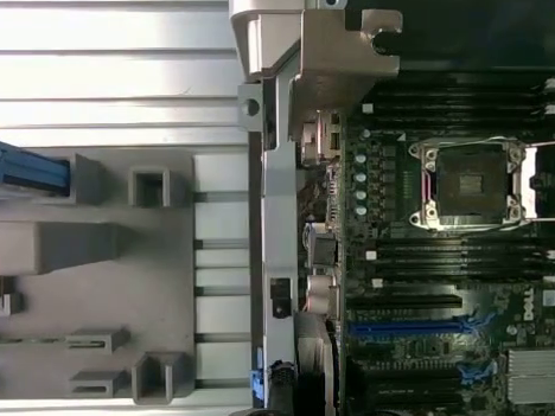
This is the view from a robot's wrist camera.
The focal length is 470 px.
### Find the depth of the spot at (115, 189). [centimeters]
39.4

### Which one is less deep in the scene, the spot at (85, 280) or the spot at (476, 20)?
spot at (476, 20)

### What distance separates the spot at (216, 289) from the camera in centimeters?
39.4

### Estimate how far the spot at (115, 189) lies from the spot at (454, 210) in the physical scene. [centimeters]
27.9

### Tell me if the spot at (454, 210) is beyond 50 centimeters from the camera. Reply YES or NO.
NO

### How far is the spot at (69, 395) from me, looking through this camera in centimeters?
36.5

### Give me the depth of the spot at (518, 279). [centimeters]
36.9

